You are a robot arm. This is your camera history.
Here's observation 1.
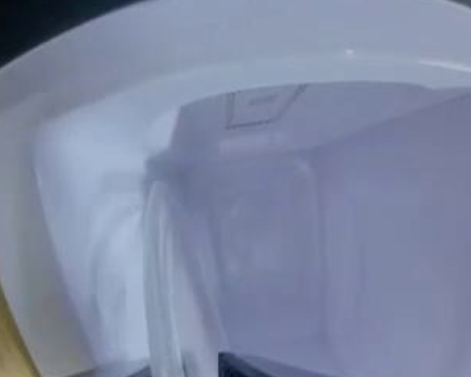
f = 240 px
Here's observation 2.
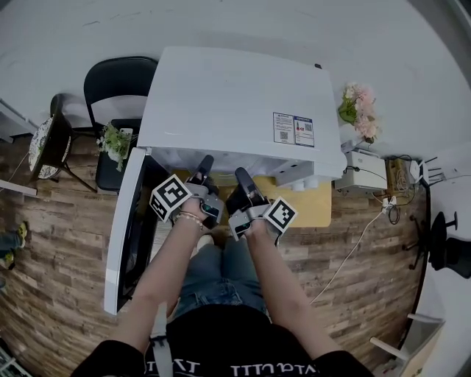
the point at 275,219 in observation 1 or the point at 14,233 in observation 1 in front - the point at 14,233 in observation 1
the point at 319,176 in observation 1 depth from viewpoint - 31 cm
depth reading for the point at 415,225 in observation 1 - 18 cm
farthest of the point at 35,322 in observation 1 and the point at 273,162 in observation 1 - the point at 273,162 in observation 1
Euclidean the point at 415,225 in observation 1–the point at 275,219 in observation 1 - 17 cm
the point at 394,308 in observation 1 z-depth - 19 cm
